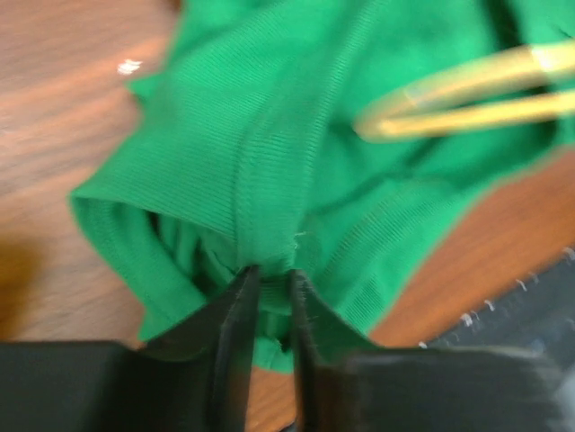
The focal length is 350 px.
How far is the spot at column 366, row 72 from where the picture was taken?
166mm
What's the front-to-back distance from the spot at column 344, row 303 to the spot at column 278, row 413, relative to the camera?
43mm
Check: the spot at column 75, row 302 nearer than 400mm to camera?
yes
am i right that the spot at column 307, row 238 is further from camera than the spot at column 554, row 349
no
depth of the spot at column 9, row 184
154mm
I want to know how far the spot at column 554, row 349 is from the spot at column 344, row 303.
241mm
